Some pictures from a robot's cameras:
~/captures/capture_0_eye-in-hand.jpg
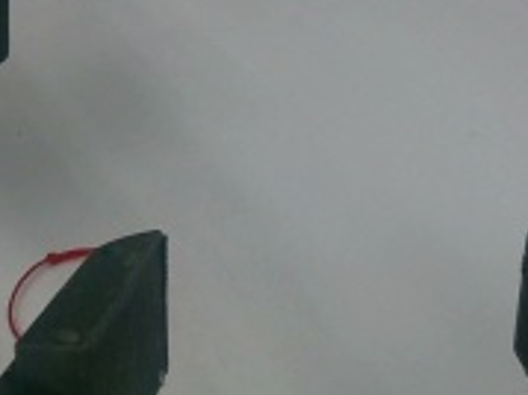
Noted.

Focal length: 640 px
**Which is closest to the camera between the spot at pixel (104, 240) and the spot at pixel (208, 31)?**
The spot at pixel (104, 240)

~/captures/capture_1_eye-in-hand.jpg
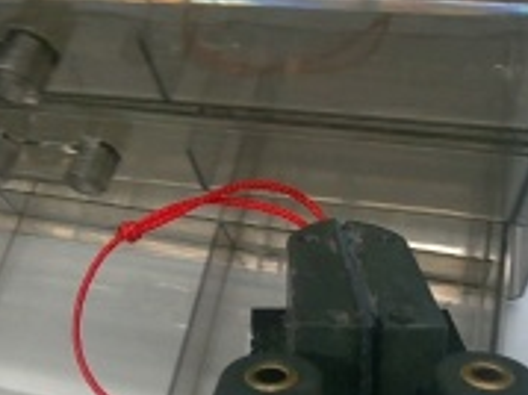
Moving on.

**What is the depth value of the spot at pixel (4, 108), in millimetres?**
144 millimeters

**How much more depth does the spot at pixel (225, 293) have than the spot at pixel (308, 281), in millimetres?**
95 millimeters

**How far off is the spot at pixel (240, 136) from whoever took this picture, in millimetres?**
135 millimeters

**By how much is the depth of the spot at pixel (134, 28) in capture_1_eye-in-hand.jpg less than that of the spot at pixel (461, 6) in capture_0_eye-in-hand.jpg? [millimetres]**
173 millimeters

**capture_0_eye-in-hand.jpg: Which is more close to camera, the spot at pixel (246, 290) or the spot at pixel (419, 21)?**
The spot at pixel (246, 290)

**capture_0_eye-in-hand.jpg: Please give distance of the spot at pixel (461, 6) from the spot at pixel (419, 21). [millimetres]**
21 millimeters

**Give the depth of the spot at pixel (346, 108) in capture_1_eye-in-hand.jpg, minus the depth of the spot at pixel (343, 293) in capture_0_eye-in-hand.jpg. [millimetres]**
-94 millimeters

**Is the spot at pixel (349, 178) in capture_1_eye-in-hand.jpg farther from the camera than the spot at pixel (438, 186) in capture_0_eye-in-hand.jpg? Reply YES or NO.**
NO

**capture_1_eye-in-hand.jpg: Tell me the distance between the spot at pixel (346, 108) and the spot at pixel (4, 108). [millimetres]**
77 millimeters

